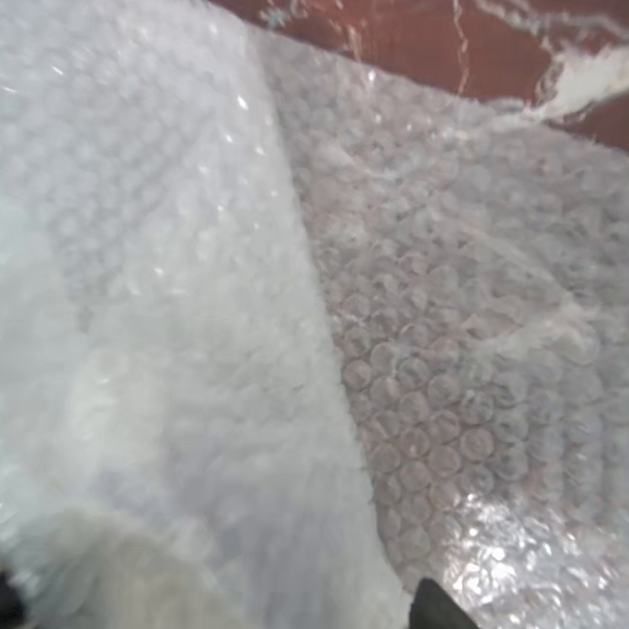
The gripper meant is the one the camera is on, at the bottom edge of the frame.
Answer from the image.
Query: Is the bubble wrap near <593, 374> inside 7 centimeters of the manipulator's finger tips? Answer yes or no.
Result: no
